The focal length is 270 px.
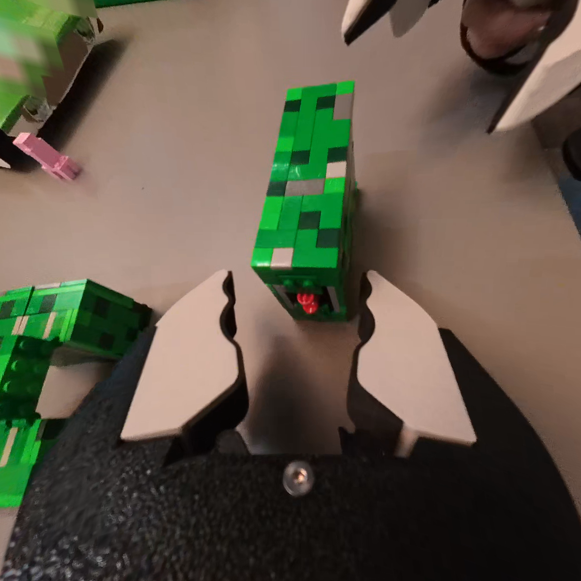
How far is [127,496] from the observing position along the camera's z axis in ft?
0.156

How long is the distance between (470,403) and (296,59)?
1.059 feet

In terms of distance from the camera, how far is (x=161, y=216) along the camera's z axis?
0.710 ft

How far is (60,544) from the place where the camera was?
0.045m

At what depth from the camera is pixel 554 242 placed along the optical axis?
0.142 meters

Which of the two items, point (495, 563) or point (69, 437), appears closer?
point (495, 563)

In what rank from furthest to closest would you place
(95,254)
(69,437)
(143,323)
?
(95,254) > (143,323) > (69,437)

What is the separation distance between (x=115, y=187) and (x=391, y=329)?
0.266 m

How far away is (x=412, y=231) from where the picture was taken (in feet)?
0.535

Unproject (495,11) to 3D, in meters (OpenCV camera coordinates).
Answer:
(0.116, -0.156, 0.148)

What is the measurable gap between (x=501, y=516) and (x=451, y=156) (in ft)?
0.651

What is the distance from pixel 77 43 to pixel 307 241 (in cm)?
42.0

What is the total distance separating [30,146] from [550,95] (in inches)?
13.75

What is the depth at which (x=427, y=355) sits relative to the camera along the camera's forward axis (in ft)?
0.260

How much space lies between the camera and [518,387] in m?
0.121

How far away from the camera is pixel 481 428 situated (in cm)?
6.1

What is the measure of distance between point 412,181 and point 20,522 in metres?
0.215

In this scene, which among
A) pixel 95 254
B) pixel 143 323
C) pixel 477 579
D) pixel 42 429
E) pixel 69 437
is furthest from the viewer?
pixel 95 254

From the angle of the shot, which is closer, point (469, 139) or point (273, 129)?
point (469, 139)

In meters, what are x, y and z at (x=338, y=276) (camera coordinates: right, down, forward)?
(0.018, -0.005, 0.098)

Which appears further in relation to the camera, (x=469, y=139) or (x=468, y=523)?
(x=469, y=139)

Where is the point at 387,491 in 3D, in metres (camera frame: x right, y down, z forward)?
(0.017, 0.036, 0.048)

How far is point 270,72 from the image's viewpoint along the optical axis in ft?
0.861
